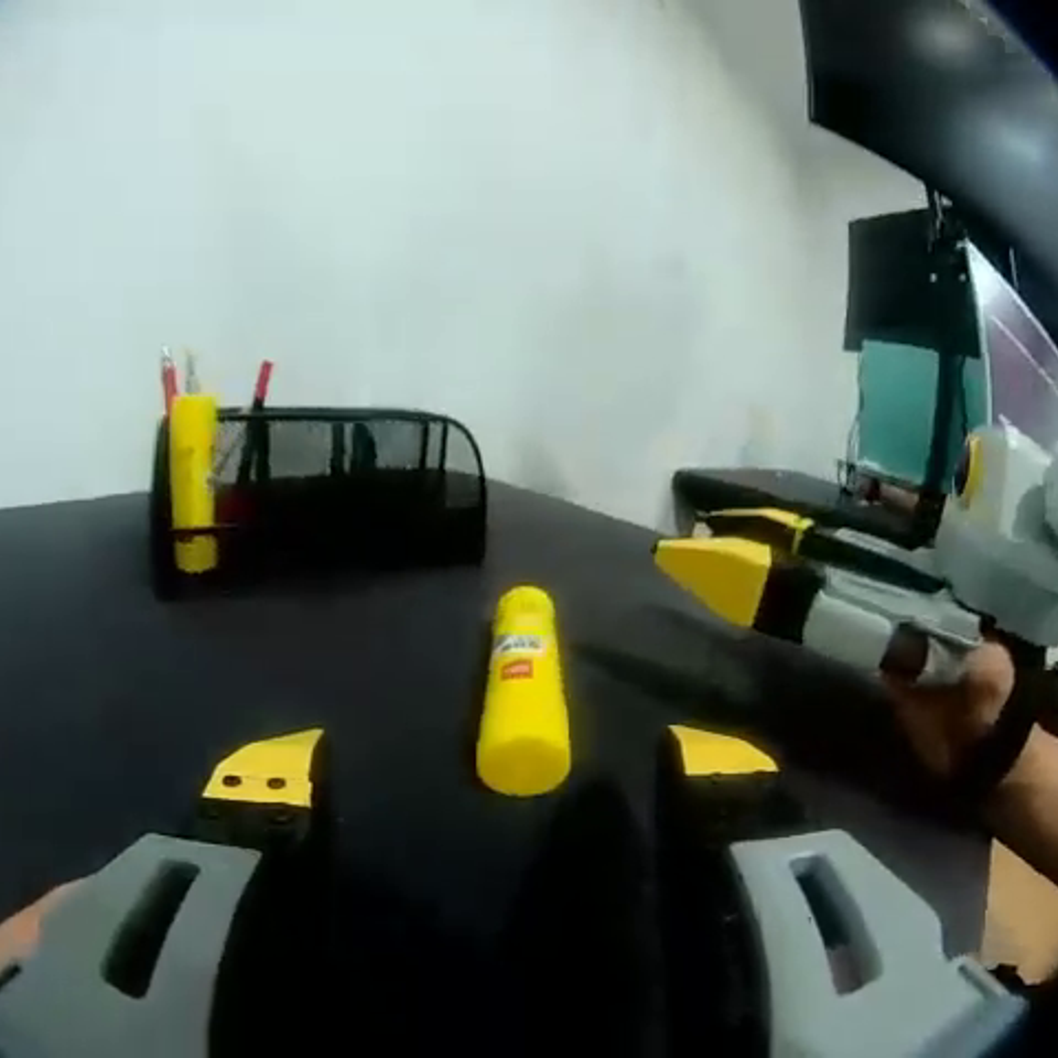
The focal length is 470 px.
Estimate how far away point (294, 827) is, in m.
0.067
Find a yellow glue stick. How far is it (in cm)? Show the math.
Position in the image: (523, 688)
Endpoints: (486, 691), (565, 691)
Span in the image = 565 - 486 = 79 px
Real span ~ 2.7 cm
Depth = focal length * real span / span in the image = 470 * 2.7 / 79 = 16.1 cm
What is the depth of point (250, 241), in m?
0.416
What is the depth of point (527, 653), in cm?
17.1
